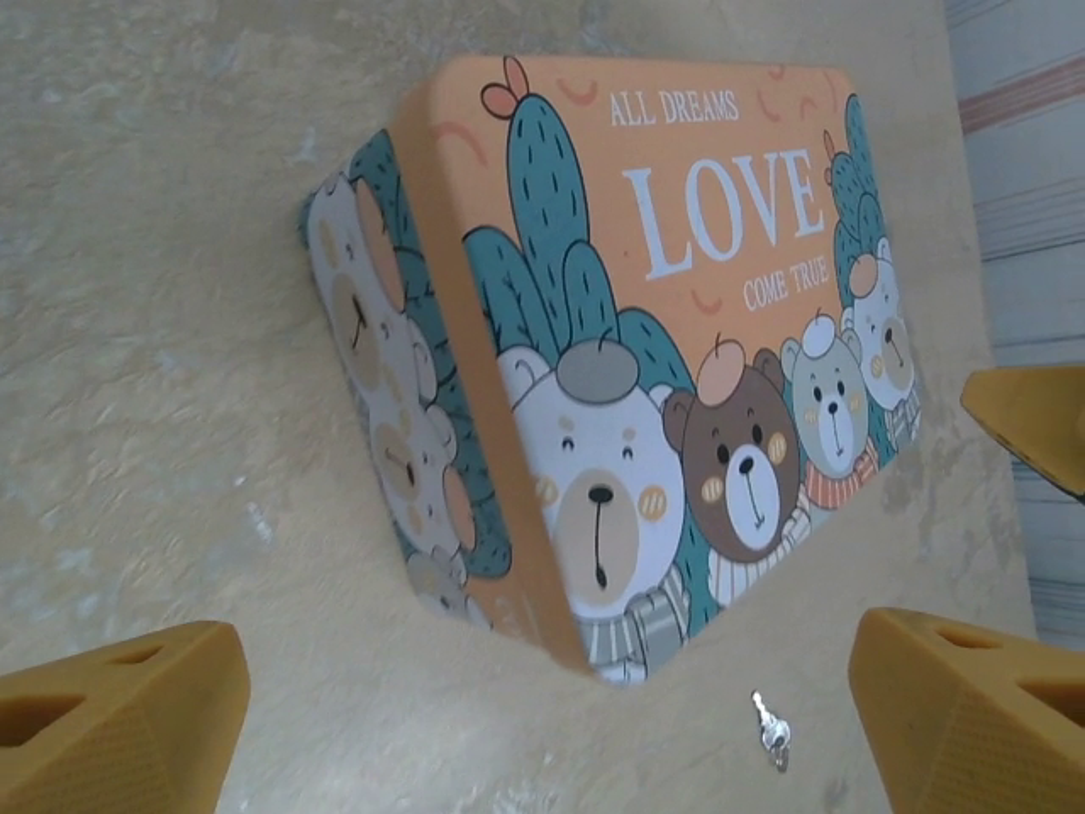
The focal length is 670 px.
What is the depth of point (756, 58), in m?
0.318
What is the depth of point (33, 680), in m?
0.074
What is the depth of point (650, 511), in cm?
14.4
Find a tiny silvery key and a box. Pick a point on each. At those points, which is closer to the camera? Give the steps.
Tiny silvery key: pixel (772, 731), depth ≈ 29.3 cm
Box: pixel (678, 289), depth ≈ 15.6 cm
Compare the depths: 15.6 < 29.3
Closer to the camera: box
